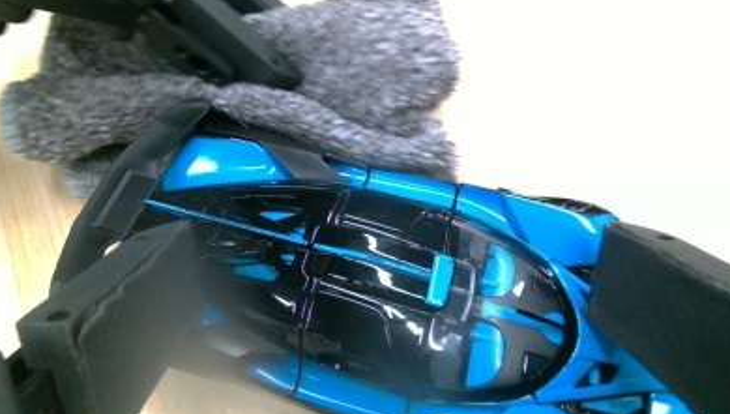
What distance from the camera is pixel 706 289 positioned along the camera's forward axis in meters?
0.061

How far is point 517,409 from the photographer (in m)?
0.084

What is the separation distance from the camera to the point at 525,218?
0.103 metres

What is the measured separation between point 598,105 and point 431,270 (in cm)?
10.7

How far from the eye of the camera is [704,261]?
65 mm

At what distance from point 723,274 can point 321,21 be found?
10.3 centimetres

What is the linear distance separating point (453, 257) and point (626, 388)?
0.148 feet

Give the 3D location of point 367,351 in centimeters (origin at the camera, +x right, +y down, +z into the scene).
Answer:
(0.1, 3.0, 8.5)

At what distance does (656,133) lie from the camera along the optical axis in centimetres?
14.2

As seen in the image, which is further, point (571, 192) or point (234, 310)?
point (571, 192)

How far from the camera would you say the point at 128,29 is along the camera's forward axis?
97 millimetres

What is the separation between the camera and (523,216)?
103 mm

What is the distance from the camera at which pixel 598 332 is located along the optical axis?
0.090 m

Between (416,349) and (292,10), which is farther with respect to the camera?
(292,10)

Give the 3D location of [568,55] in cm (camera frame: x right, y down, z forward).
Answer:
(8.0, -6.0, 16.3)

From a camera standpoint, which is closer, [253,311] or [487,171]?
[253,311]

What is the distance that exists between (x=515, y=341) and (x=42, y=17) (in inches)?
9.78
